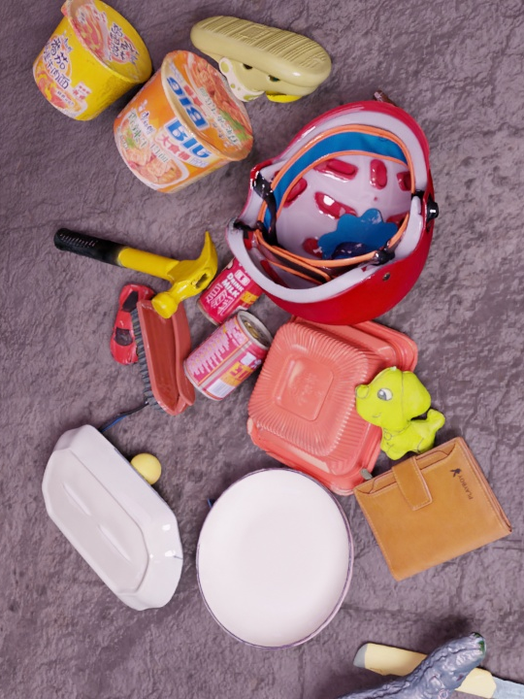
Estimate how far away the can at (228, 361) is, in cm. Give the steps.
Edge pixels: (195, 388), (262, 323)
True span across the line of sight ≈ 11.0 cm
Apparent span = √((262 − 195)² + (388 − 323)²) = 93 px
Focal length ≈ 890 px
Distance from the camera = focal length × true span ÷ apparent span = 890 × 11.0 ÷ 93 = 105.3 cm
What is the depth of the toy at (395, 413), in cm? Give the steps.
Edge pixels: (377, 374), (428, 450)
True span across the line of sight ≈ 9.3 cm
Apparent span = √((428 − 377)² + (450 − 374)²) = 92 px
Distance from the camera = focal length × true span ÷ apparent span = 890 × 9.3 ÷ 92 = 90.0 cm
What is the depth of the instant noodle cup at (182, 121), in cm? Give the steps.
Edge pixels: (117, 150), (232, 92)
True span across the line of sight ≈ 15.7 cm
Apparent span = √((232 − 117)² + (150 − 92)²) = 129 px
Distance from the camera = focal length × true span ÷ apparent span = 890 × 15.7 ÷ 129 = 108.3 cm
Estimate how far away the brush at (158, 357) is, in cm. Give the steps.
Edge pixels: (149, 301), (167, 413)
True span across the line of sight ≈ 14.0 cm
Apparent span = √((167 − 149)² + (413 − 301)²) = 113 px
Distance from the camera = focal length × true span ÷ apparent span = 890 × 14.0 ÷ 113 = 110.3 cm
